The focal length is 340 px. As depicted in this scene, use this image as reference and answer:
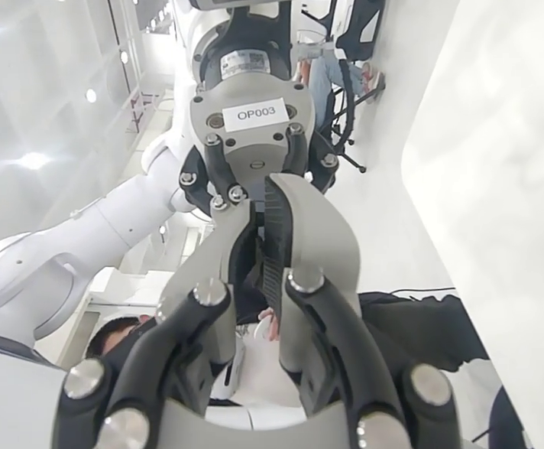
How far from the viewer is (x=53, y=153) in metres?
4.451

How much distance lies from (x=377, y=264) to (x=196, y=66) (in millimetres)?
2323

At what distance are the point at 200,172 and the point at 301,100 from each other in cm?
6.9

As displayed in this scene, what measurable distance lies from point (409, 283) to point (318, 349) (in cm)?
200.5

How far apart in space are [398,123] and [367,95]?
46.5 centimetres

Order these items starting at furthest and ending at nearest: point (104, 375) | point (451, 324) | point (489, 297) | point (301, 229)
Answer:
point (451, 324) → point (489, 297) → point (301, 229) → point (104, 375)

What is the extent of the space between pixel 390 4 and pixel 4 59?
13.753ft

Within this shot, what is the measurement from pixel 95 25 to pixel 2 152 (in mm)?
2424

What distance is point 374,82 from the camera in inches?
96.48

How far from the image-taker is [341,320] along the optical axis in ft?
0.259

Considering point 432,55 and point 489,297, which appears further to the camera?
point 432,55

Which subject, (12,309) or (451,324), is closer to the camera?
(12,309)

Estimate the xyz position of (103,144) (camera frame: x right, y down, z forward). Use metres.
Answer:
(-2.723, -1.308, 5.249)

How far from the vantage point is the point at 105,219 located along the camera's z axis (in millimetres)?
492

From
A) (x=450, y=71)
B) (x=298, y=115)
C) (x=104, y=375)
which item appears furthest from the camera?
(x=450, y=71)

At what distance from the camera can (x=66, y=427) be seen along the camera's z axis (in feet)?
0.218

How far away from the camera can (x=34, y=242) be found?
46.7 cm

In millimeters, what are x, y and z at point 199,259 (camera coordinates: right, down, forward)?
(-22, 10, 102)

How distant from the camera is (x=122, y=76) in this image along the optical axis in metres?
5.499

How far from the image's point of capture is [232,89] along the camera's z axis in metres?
0.184

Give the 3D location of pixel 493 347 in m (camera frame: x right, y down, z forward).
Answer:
(0.202, 0.111, 0.332)

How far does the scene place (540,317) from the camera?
0.282 metres

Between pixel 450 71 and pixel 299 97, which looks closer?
pixel 299 97
